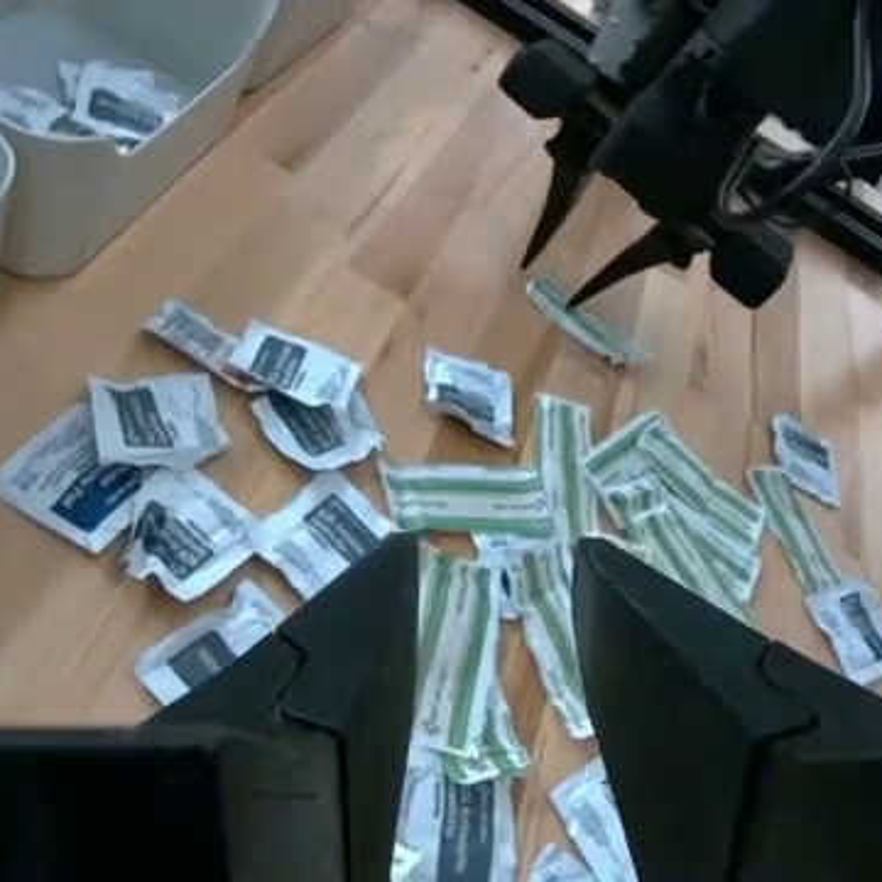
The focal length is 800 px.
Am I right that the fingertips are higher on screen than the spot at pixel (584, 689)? yes
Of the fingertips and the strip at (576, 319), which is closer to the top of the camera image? the strip at (576, 319)
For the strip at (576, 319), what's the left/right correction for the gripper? 0.076 m to the right
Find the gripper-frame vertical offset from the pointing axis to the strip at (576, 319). 0.037 m down
